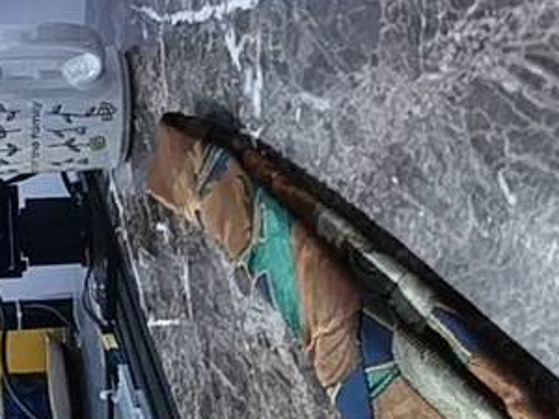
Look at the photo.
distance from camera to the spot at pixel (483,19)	10.8 centimetres
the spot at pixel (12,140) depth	37.0 centimetres
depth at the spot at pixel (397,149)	13.6 centimetres
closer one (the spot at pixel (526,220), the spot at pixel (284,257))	the spot at pixel (526,220)
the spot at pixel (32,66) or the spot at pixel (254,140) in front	the spot at pixel (254,140)
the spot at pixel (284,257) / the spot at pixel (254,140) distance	5.9 centimetres
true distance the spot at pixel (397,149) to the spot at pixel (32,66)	29.8 centimetres
